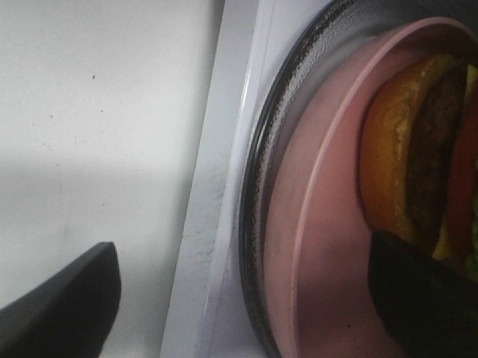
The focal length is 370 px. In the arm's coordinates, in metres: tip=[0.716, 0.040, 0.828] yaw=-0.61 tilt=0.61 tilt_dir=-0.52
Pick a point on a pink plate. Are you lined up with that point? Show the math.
Pink plate: at (321, 224)
Where the gripper would land, going straight down: (142, 188)
Offset right in the image ≈ 0.076 m
Offset up in the image ≈ -0.021 m
Image right, in the arm's axes = (cos(yaw), sin(yaw)) = (cos(-0.61), sin(-0.61)) = (0.820, -0.573)
Image up, in the arm's axes = (-sin(yaw), cos(yaw)) = (0.573, 0.820)
Move = offset right × image right + offset up × image up = 0.076 × (0.820, -0.573) + (-0.021) × (0.573, 0.820) = (0.050, -0.061) m
Goal = tip + move = (0.716, 0.040) + (0.050, -0.061) = (0.766, -0.021) m
Length of the move = √(0.050² + (-0.061)²) = 0.079 m
Lined up (within 0.02 m)? 0.079 ≥ 0.02, so no
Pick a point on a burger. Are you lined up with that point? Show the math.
Burger: at (407, 165)
Where the gripper would land, going straight down: (142, 188)
Offset right in the image ≈ 0.106 m
Offset up in the image ≈ 0.013 m
Image right, in the arm's axes = (cos(yaw), sin(yaw)) = (cos(-0.61), sin(-0.61)) = (0.820, -0.573)
Image up, in the arm's axes = (-sin(yaw), cos(yaw)) = (0.573, 0.820)
Move = offset right × image right + offset up × image up = 0.106 × (0.820, -0.573) + 0.013 × (0.573, 0.820) = (0.094, -0.050) m
Goal = tip + move = (0.716, 0.040) + (0.094, -0.050) = (0.810, -0.010) m
Length of the move = √(0.094² + (-0.050)²) = 0.106 m
Lined up (within 0.02 m)? 0.106 ≥ 0.02, so no
